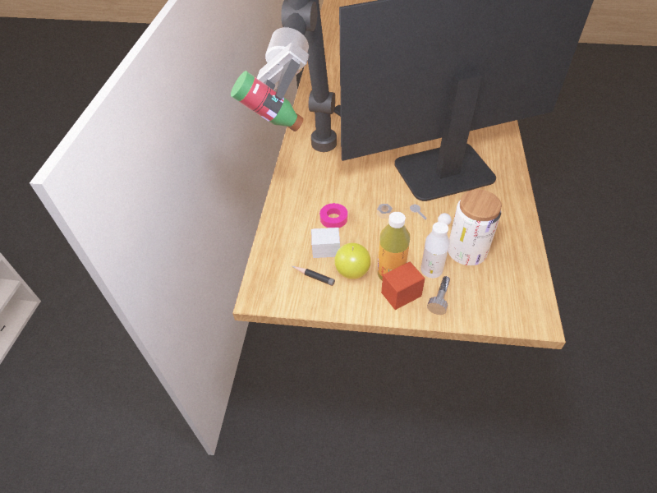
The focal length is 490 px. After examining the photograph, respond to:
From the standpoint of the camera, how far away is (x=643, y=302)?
207.8cm

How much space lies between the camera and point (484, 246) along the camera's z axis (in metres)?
1.006

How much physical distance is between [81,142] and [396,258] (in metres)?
0.607

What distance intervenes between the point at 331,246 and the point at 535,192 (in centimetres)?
183.8

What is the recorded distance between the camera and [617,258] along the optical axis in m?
2.236

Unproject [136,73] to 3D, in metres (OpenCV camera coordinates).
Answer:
(-0.396, -0.357, 1.013)

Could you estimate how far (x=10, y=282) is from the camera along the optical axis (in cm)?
203.8

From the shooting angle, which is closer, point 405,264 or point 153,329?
point 405,264

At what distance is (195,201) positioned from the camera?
1386 millimetres

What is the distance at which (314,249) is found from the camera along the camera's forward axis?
1.059 meters

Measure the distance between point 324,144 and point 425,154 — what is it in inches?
10.52

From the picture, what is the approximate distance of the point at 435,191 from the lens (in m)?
1.196

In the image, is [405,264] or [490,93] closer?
[405,264]

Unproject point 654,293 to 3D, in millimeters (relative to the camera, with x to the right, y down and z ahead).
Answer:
(1403, 203, 2105)

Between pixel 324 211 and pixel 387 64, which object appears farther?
pixel 324 211

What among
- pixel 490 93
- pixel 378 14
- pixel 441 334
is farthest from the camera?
pixel 490 93

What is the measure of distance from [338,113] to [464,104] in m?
0.447

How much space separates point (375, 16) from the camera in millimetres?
888

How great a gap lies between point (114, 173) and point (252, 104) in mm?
327

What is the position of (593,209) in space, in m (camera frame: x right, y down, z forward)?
(1.318, -0.182, 2.439)

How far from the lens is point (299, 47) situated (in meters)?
0.859

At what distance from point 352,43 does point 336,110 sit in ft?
1.686

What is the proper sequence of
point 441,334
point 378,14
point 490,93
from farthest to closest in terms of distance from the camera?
1. point 490,93
2. point 441,334
3. point 378,14
